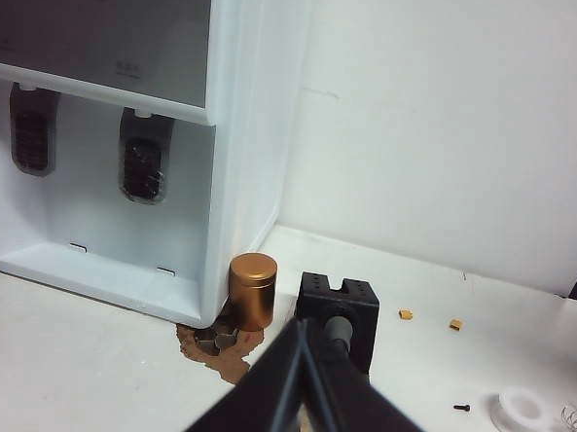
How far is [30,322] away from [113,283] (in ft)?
0.253

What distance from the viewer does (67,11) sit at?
311mm

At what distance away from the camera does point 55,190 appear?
1.485 ft

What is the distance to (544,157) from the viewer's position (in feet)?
1.734

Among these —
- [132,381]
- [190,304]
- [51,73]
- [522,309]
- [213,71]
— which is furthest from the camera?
[522,309]

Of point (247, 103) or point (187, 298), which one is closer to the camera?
point (247, 103)

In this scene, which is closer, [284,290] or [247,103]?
[247,103]

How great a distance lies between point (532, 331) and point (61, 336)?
0.498 m

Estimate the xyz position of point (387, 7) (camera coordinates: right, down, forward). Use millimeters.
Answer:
(112, -236, 500)

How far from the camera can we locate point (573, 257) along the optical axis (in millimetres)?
572

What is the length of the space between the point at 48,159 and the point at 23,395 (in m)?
0.193

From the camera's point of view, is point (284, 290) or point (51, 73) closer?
point (51, 73)

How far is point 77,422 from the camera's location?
1.086ft

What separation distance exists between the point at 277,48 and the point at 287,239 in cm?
27.6

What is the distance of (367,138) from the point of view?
0.568m

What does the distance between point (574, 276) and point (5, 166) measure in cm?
67.7

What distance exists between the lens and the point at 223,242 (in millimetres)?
394

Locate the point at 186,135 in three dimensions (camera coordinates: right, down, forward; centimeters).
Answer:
(-8.3, -6.6, 36.2)

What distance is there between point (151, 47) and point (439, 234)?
1.457 ft

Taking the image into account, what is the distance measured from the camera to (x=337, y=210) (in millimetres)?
622

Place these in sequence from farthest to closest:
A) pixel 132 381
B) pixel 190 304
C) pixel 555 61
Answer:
pixel 555 61
pixel 190 304
pixel 132 381

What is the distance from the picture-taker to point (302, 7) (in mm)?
462

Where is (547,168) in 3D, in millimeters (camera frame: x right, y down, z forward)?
(313, -57, 533)
